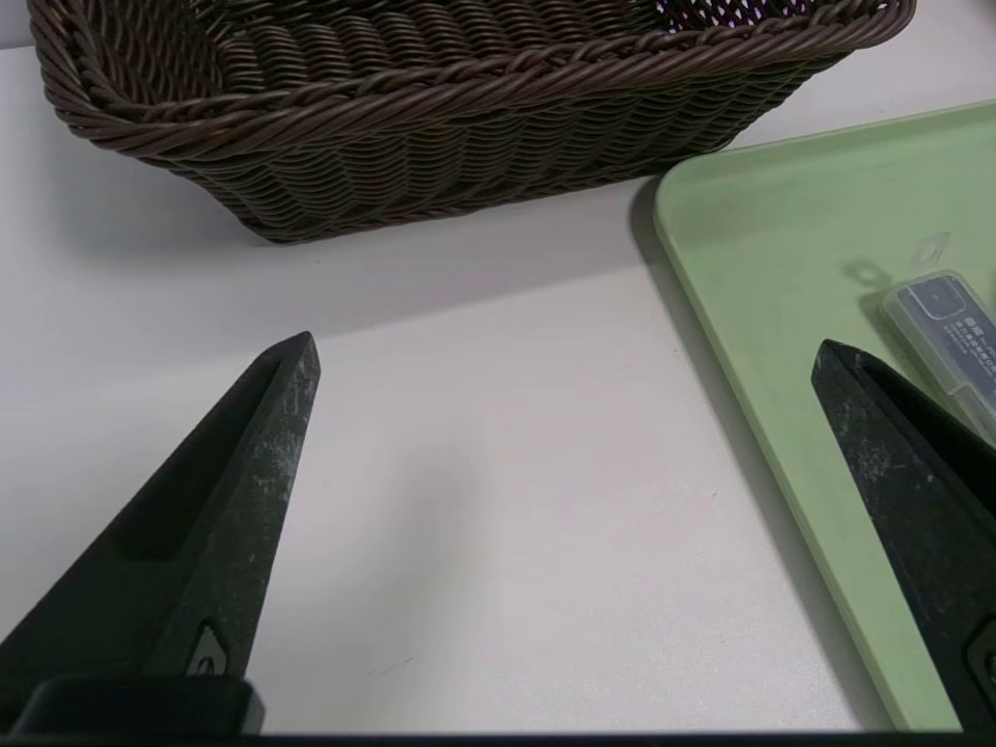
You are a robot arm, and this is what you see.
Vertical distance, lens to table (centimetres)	24
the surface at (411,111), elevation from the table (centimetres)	10
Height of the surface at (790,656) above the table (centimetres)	0
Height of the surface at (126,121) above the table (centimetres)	10
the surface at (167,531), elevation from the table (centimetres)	16
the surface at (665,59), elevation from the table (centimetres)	10
